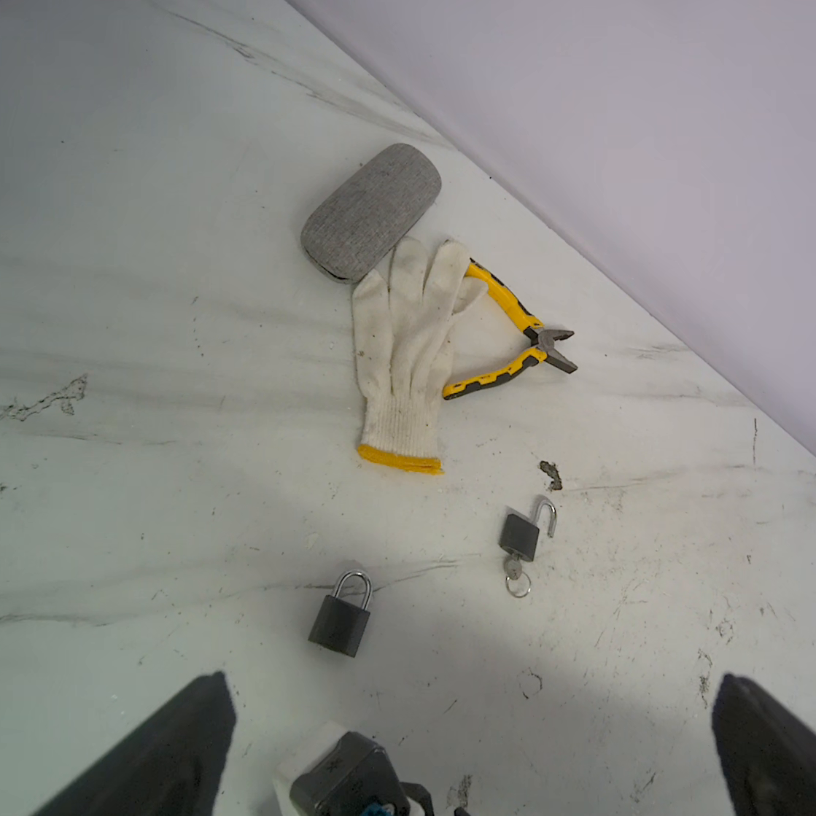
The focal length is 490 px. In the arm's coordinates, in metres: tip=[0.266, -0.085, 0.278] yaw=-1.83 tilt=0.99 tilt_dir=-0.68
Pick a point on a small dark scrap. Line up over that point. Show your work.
Small dark scrap: pixel (552, 473)
Where the gripper would land: (246, 674)
Gap right in the image ~ 0.244 m
Gap up in the image ~ 0.157 m
Image right, in the arm's axes = (cos(yaw), sin(yaw)) = (cos(-1.83), sin(-1.83)) = (-0.256, -0.967)
Image up, in the arm's axes = (-sin(yaw), cos(yaw)) = (0.967, -0.256)
Move = gap right * image right + gap up * image up = 0.244 * (-0.256, -0.967) + 0.157 * (0.967, -0.256) = (0.089, -0.276) m
New position = tip + move = (0.266, -0.085) + (0.089, -0.276) = (0.355, -0.361) m
Length of the move = sqrt(0.089**2 + (-0.276)**2) = 0.290 m
Already lined up (within 0.02 m)? 0.290 >= 0.02, so no
